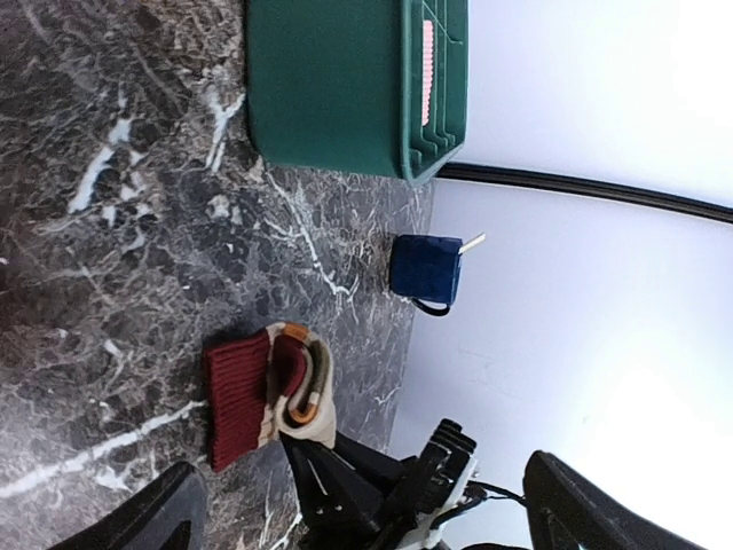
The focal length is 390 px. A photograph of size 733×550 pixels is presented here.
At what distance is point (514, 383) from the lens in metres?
0.737

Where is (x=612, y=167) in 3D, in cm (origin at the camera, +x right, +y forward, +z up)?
(56.7, 72.3, 24.1)

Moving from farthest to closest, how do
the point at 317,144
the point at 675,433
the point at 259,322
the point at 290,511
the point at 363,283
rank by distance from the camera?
1. the point at 675,433
2. the point at 363,283
3. the point at 290,511
4. the point at 259,322
5. the point at 317,144

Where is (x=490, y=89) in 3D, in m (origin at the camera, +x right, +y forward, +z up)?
(0.281, 0.727, 0.390)

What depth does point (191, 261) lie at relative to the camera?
16.4 centimetres

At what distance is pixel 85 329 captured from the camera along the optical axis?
0.370 feet

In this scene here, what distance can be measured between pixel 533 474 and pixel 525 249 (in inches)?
31.07

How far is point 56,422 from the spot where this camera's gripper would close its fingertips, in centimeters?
10.4

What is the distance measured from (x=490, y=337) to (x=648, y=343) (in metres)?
0.365

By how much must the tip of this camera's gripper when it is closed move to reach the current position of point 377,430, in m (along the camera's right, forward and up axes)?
(0.031, 0.495, -0.187)

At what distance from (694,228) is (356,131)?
3.198ft

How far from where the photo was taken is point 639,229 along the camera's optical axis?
29.12 inches

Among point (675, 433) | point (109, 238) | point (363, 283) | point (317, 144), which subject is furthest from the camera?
point (675, 433)

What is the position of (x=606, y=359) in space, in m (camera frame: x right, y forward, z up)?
(0.522, 0.696, -0.172)

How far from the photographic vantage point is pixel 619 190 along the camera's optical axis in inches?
29.41

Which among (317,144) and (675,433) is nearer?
(317,144)

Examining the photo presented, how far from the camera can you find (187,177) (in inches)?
6.01

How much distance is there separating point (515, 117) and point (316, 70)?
0.728 m

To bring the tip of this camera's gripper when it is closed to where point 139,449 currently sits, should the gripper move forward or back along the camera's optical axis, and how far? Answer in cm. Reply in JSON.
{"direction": "forward", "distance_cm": 4.6}

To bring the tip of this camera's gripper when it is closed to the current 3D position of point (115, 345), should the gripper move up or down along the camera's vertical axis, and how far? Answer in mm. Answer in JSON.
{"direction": "up", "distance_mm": 28}

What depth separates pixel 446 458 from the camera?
177mm

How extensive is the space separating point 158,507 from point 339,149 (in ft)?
0.496

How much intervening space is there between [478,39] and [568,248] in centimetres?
48.4

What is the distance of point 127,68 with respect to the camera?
4.34 inches

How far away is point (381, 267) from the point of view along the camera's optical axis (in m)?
0.478

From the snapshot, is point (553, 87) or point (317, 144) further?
point (553, 87)
